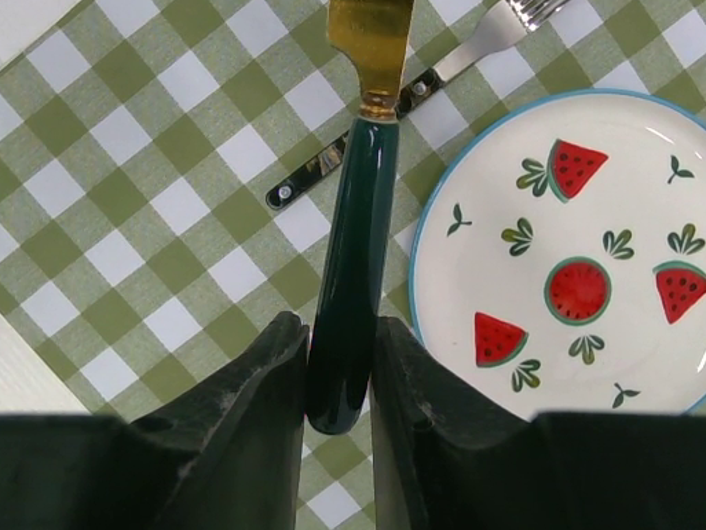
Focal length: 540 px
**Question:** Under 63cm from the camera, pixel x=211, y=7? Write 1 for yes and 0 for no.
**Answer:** 1

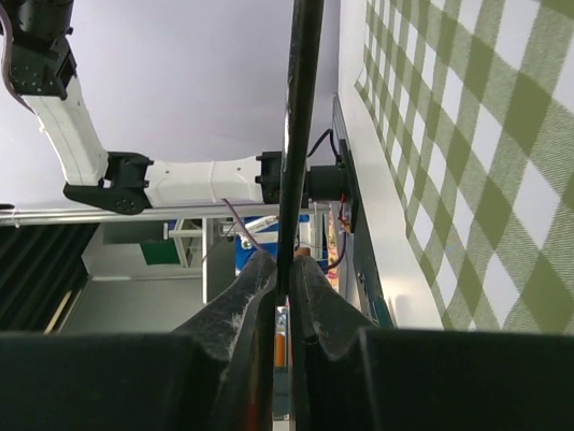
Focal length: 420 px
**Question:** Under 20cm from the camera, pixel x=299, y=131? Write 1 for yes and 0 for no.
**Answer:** 1

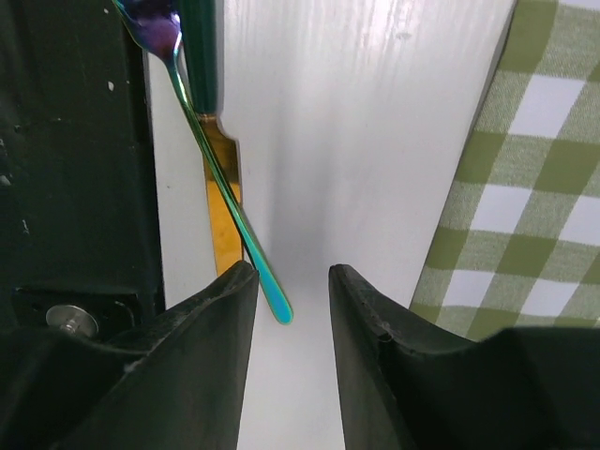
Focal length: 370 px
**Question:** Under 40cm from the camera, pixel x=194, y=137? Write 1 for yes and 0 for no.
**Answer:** 1

